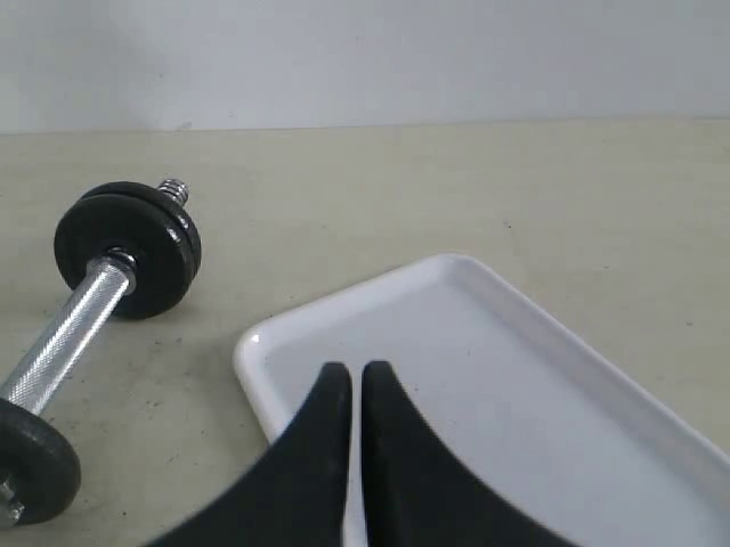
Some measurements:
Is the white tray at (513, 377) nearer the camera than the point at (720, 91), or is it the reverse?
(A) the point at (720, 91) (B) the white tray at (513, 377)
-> B
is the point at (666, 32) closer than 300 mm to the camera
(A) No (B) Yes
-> A
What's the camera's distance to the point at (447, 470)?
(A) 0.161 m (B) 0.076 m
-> B
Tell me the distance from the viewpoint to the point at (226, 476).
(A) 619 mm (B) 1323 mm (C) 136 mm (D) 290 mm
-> D
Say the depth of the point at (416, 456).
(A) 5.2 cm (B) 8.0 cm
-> B
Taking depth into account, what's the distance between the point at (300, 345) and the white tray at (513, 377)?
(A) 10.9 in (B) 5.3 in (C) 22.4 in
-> B
